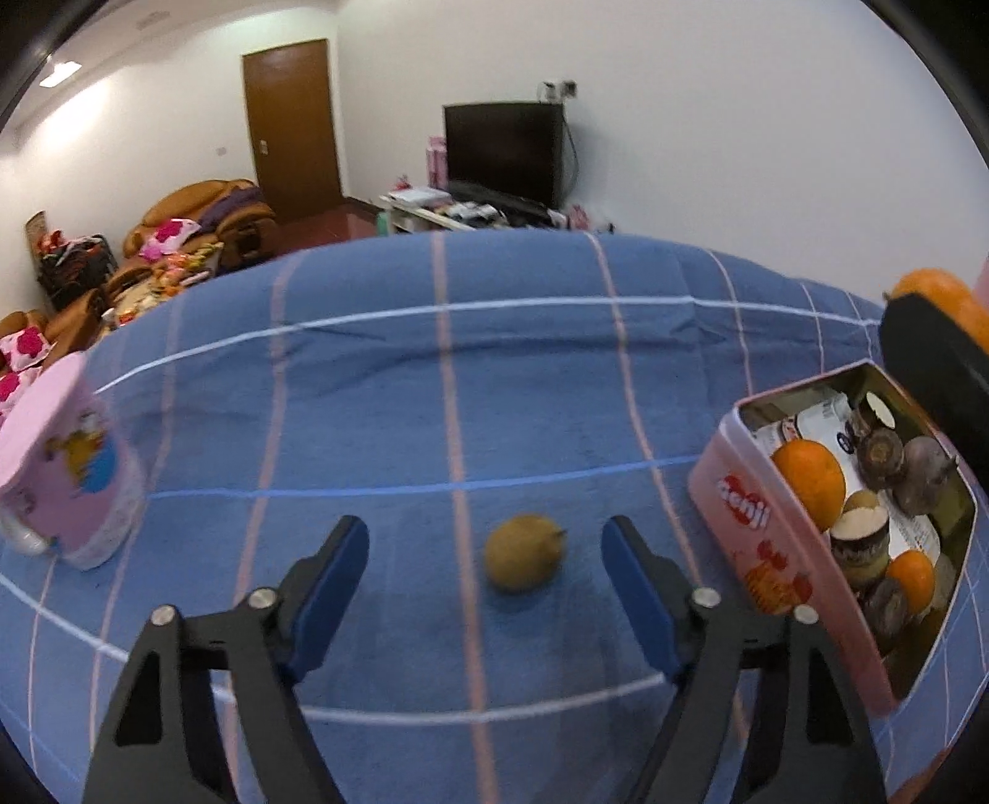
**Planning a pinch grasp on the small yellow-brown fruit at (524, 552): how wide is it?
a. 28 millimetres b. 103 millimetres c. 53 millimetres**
a.

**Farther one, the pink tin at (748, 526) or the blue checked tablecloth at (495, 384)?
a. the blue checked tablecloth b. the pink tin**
a.

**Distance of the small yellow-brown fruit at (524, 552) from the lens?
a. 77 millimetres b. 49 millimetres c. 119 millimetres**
c.

